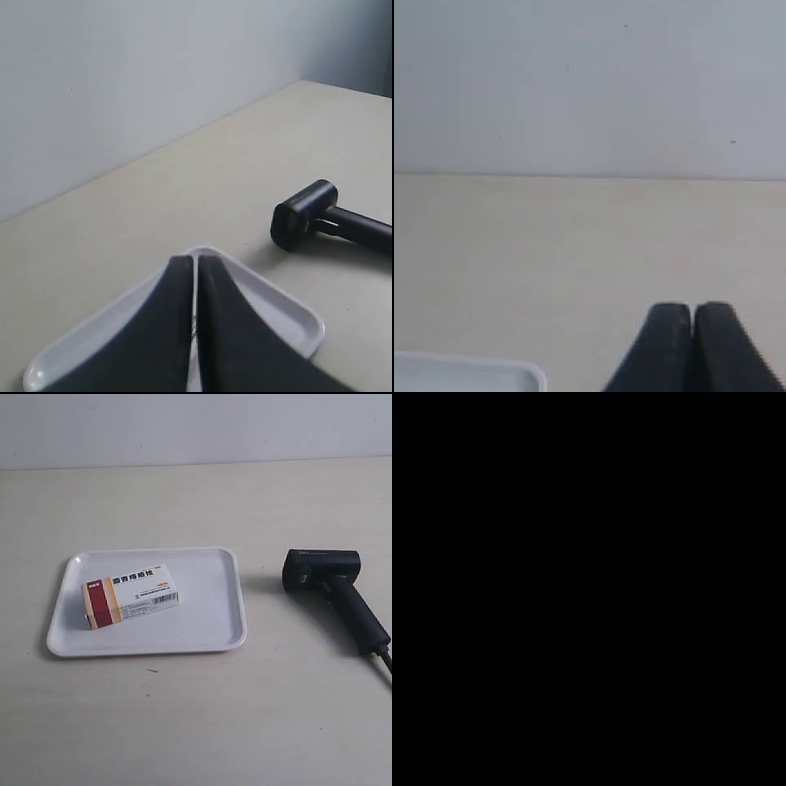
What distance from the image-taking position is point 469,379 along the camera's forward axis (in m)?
0.534

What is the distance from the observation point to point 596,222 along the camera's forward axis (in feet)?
2.238

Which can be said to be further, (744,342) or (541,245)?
(541,245)

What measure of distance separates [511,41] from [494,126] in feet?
0.341

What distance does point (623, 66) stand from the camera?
0.666 metres

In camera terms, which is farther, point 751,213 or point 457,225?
point 457,225

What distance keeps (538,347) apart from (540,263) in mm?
107

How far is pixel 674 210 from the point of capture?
67.6 centimetres

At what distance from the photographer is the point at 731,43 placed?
0.617 metres

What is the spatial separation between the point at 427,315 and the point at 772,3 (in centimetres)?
38.9

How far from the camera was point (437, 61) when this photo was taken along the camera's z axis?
0.732 metres

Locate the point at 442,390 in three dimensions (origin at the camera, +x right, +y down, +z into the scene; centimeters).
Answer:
(-10.3, 13.8, 53.1)

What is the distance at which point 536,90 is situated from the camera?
71.5 cm

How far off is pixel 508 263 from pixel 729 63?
0.885 feet

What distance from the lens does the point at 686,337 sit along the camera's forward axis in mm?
102

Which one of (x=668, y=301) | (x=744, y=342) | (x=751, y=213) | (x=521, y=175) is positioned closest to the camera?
(x=744, y=342)

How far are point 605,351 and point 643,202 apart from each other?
200mm

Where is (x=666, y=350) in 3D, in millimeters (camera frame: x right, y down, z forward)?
(11, 21, 98)

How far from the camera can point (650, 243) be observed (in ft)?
2.095

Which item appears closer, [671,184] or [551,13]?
[551,13]

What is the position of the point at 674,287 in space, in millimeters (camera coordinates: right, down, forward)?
(69, 76, 581)

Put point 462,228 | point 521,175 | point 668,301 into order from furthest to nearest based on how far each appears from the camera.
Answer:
point 521,175, point 462,228, point 668,301

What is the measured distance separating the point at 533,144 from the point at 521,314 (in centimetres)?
22.7
